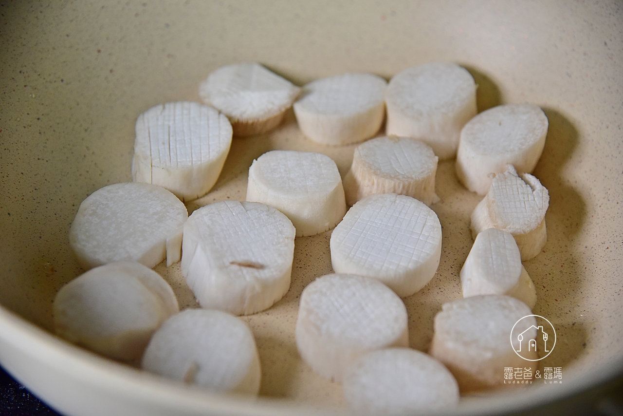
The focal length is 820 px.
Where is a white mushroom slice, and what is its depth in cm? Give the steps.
Position in the image: (113, 309)
Edge pixels: (55, 320), (174, 297)
Apparent size = √((174 - 55)² + (320 - 297)²) = 121 px
Actual size ≈ 4.0 cm
Distance = focal length · actual size / apparent size = 820 · 4.0 / 121 = 27.1 cm
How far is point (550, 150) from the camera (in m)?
0.34
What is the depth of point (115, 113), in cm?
35.1
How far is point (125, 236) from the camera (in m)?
0.30
